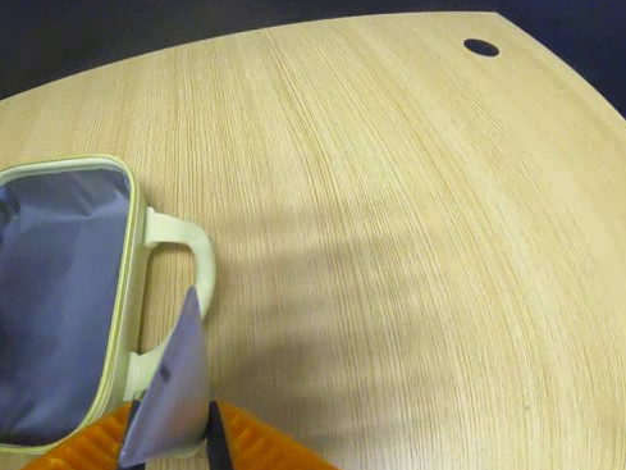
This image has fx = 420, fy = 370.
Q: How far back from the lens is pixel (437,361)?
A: 0.305 meters
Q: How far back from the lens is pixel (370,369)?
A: 0.301 meters
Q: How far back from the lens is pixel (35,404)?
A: 0.256 meters
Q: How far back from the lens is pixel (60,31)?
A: 0.463 meters
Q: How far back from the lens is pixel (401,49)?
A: 0.556 meters
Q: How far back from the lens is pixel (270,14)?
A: 0.555 meters
